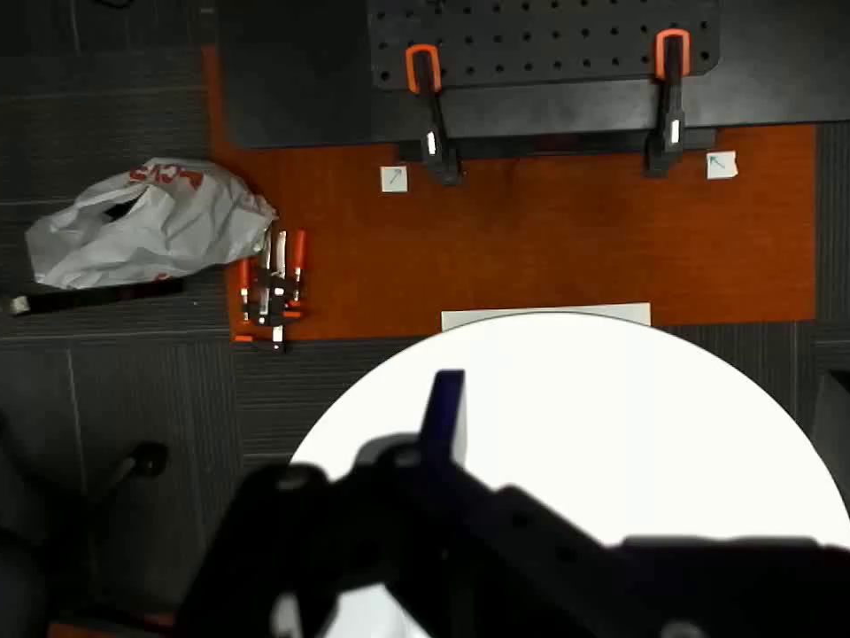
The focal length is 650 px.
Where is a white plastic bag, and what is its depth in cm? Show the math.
Pixel: (158, 226)
Opposite edges: (135, 168), (164, 279)
Apparent span = sqrt((164 - 135)^2 + (279 - 168)^2) = 115 px
True span: about 21.4 cm
Depth = focal length * true span / apparent span = 650 * 21.4 / 115 = 121.0 cm
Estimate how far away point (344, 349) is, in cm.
137.6
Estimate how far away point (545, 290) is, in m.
1.33
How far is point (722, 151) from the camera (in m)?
1.29
